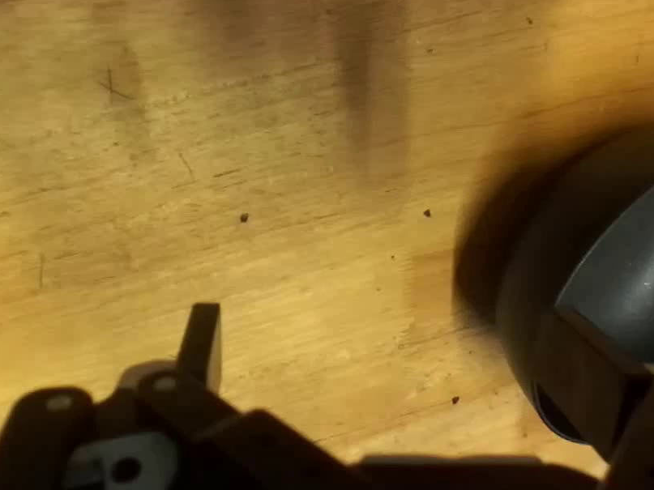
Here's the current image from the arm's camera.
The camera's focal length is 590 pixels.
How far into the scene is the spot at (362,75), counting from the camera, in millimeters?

254

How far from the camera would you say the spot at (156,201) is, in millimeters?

252

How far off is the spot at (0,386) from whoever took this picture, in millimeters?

274

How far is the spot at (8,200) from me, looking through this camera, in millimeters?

230

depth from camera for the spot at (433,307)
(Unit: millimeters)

339

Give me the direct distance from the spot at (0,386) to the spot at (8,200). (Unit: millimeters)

101

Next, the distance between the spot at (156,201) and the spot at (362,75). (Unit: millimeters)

103

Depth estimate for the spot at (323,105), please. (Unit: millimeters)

255

